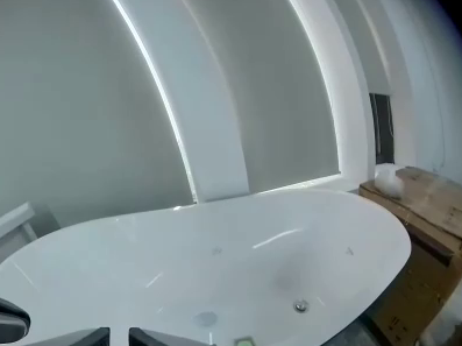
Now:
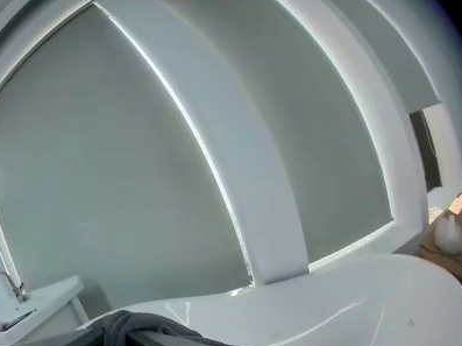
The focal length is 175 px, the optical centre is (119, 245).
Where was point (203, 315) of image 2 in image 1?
[147, 228]
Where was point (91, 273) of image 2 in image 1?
[42, 201]
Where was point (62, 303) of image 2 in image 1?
[12, 226]
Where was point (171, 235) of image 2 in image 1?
[120, 158]
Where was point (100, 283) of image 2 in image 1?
[51, 210]
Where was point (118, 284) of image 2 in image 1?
[69, 211]
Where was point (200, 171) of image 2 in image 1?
[151, 97]
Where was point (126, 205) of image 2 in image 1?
[75, 128]
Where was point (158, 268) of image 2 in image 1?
[108, 191]
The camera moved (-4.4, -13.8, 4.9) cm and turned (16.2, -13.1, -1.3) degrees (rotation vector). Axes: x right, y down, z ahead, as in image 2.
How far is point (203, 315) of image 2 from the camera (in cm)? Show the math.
In image 1: (147, 228)
Lens distortion: too large to triangulate
Depth: about 62.7 cm
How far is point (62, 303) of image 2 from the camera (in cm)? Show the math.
In image 1: (12, 226)
Lens distortion: too large to triangulate
Depth: about 73.3 cm
